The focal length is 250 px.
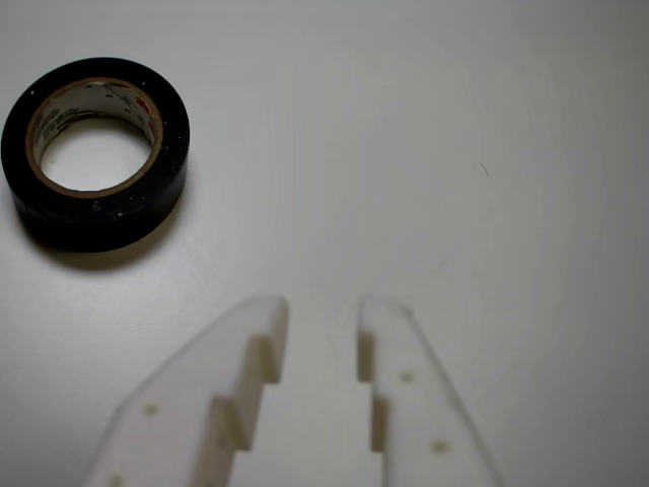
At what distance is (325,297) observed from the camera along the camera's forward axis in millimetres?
159

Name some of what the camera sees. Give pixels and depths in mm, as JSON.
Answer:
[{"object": "black tape roll", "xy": [95, 152], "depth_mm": 162}]

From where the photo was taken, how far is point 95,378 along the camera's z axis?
13.6cm

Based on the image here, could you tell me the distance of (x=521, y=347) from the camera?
0.167 metres

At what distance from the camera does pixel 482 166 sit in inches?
7.56

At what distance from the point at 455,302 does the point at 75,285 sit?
0.236 meters

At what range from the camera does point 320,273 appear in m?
0.161

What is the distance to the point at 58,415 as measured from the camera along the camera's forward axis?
0.131 meters

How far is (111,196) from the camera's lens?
13.3cm

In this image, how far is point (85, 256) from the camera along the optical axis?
14.9 centimetres

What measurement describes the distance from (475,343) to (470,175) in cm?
12.1

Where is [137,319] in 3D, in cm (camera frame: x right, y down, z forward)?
(-10.4, 4.4, 14.5)

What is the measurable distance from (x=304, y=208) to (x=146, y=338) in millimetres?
121

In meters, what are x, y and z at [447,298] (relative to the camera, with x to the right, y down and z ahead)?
(0.087, 0.037, 0.168)
